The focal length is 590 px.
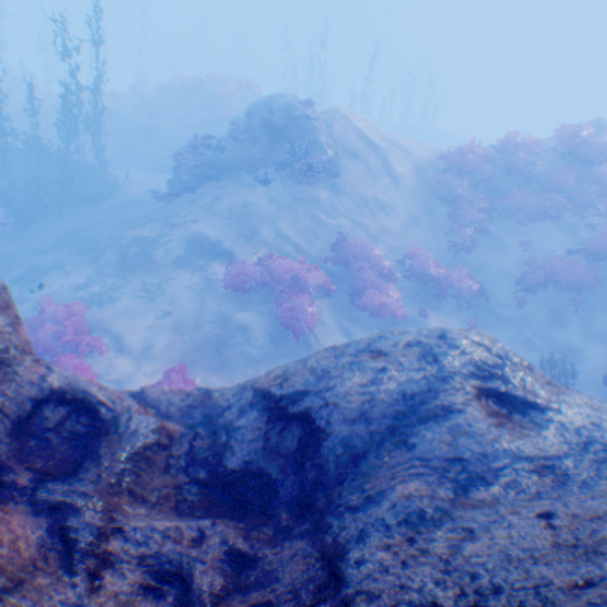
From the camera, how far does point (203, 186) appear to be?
1846 cm

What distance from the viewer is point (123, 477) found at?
4.90 metres

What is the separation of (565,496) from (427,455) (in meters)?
1.08

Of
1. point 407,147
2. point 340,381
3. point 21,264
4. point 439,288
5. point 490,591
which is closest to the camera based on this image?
point 490,591

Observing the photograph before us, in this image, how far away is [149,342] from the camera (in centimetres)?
1335

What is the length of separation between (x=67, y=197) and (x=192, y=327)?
11249 mm

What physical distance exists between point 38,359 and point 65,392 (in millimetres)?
360

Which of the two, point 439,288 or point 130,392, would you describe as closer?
point 130,392

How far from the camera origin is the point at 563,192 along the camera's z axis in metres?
18.8

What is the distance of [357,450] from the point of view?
17.4 ft

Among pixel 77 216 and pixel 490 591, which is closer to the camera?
pixel 490 591

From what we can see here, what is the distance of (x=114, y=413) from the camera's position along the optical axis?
17.0 feet

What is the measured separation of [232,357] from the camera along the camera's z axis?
12970 mm

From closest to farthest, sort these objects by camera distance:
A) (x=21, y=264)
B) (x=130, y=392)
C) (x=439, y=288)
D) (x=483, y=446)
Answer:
(x=483, y=446) < (x=130, y=392) < (x=439, y=288) < (x=21, y=264)

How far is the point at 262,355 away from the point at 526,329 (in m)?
7.56

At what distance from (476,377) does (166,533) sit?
123 inches

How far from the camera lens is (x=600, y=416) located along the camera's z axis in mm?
5771

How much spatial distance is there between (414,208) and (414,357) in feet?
42.7

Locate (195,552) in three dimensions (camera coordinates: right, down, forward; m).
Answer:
(-0.76, 1.75, 4.44)

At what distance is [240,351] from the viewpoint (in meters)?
13.1

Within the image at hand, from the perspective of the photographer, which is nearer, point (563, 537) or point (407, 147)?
point (563, 537)

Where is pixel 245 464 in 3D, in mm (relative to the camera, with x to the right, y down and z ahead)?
(-489, 1356, 5252)

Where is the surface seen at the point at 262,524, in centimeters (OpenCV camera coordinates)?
(-32, 171, 487)
